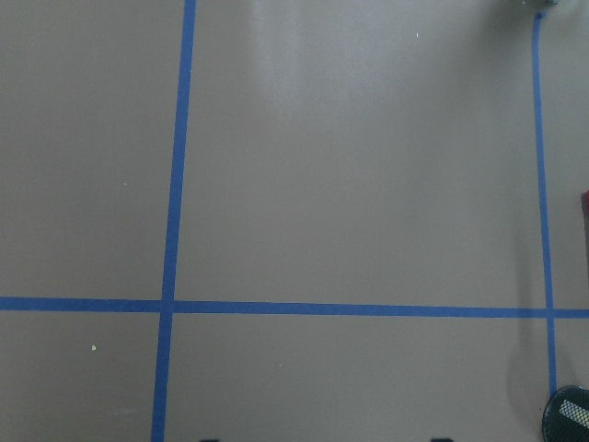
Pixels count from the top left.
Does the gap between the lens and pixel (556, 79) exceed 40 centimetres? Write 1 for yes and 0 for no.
1
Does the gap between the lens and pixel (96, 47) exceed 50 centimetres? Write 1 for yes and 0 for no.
0
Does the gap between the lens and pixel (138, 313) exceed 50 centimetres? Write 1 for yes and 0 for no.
0
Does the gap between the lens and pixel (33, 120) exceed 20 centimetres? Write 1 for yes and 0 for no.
1
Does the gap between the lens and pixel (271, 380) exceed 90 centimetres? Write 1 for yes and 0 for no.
0
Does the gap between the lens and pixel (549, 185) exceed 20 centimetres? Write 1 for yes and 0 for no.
1
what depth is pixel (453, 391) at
42.2 centimetres.
